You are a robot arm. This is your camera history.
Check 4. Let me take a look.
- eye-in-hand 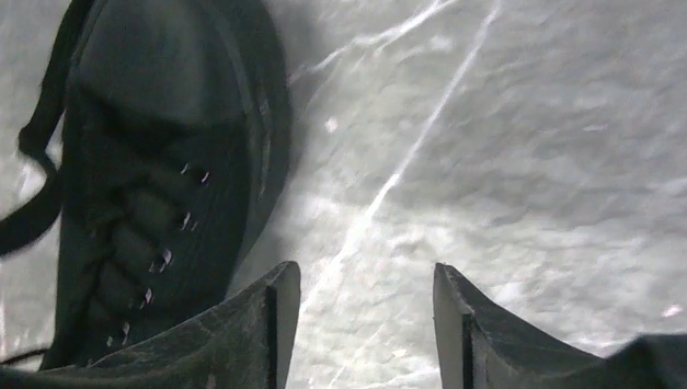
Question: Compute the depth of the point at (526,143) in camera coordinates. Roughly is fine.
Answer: 7 inches.

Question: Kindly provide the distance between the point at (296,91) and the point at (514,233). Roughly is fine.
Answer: 4 inches.

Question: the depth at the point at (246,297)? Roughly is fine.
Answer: 5 inches.

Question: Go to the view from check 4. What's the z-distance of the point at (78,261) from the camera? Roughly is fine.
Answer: 7 inches.

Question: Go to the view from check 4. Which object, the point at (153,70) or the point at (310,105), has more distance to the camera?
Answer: The point at (310,105).

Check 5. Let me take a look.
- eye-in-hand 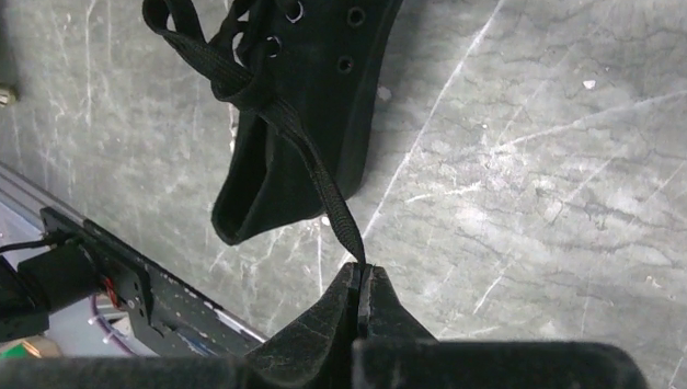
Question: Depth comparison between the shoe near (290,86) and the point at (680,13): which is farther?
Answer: The shoe near (290,86).

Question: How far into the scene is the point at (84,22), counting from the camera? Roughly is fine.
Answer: 16 inches.

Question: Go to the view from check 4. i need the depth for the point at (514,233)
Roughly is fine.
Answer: 8 inches.

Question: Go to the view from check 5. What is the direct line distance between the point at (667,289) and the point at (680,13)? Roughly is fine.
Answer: 4 inches.

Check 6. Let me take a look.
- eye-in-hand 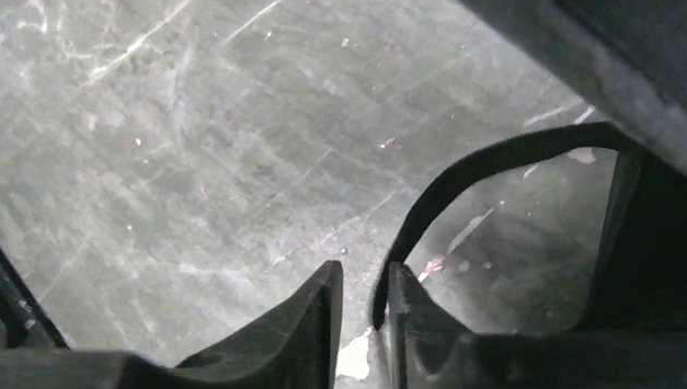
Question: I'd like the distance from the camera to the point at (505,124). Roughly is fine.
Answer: 7 inches.

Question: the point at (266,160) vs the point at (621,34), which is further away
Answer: The point at (266,160).

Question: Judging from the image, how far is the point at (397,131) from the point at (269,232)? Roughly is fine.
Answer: 3 inches.

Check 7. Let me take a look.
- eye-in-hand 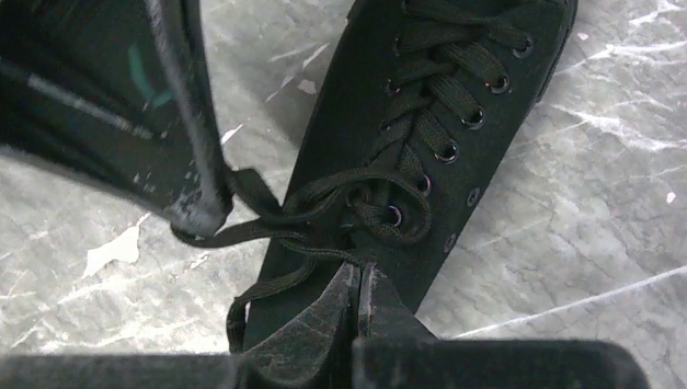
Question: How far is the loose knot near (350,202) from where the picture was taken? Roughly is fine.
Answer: 7 inches.

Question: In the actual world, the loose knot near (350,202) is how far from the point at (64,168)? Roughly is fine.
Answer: 3 inches.

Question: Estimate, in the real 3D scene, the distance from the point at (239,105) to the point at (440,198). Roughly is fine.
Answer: 5 inches.

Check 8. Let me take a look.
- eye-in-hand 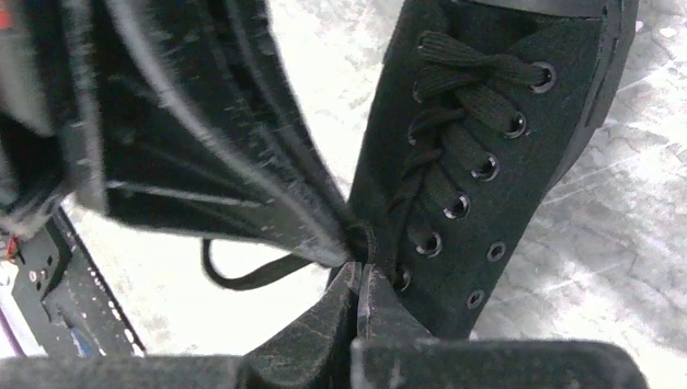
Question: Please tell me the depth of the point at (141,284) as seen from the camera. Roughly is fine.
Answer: 14 inches.

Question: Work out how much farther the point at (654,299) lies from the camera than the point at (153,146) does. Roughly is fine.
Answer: 1 inch.

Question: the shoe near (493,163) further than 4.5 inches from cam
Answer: Yes.

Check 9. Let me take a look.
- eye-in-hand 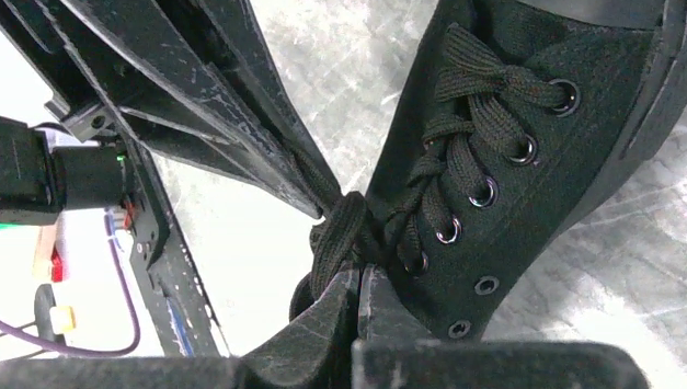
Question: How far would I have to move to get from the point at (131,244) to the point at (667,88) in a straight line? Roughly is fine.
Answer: 21 inches.

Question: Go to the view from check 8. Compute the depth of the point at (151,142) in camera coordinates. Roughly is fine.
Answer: 5 inches.

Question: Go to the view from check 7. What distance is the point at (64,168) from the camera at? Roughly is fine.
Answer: 5 inches.

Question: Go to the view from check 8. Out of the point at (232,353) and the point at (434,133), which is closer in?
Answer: The point at (434,133).

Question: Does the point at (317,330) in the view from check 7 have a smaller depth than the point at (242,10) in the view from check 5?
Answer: Yes.

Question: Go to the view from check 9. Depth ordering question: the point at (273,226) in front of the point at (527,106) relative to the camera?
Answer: No.

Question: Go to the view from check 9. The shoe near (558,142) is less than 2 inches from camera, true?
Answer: No.

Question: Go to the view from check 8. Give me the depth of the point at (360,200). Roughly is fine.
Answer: 8 inches.

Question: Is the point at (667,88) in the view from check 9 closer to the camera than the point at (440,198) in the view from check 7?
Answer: Yes.

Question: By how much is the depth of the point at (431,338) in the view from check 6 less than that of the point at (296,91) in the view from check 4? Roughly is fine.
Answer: 5 inches.

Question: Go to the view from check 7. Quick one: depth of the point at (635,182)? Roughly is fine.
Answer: 8 inches.

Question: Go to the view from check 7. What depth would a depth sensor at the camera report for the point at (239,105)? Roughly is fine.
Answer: 9 inches.

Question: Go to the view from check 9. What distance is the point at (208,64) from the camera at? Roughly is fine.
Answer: 6 inches.

